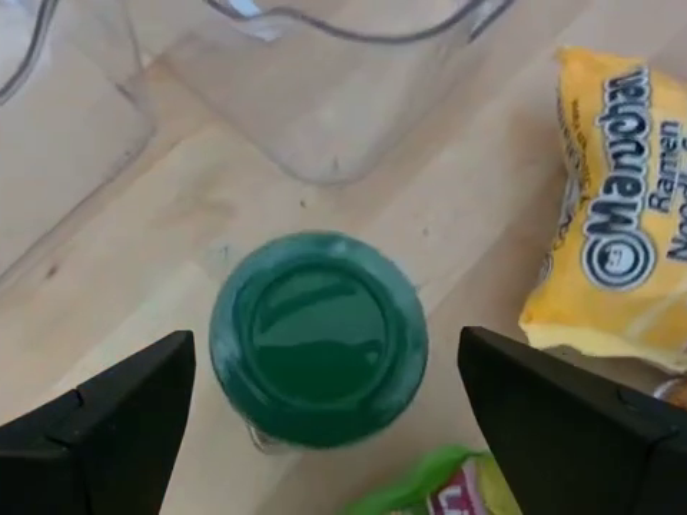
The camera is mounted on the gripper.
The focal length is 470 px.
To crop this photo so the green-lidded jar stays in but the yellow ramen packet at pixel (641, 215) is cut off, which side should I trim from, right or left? right
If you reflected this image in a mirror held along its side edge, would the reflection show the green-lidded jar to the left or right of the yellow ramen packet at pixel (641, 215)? right
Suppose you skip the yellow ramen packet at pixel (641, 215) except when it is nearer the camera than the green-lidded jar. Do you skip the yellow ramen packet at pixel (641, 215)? yes
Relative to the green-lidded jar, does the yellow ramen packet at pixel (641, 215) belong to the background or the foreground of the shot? the background
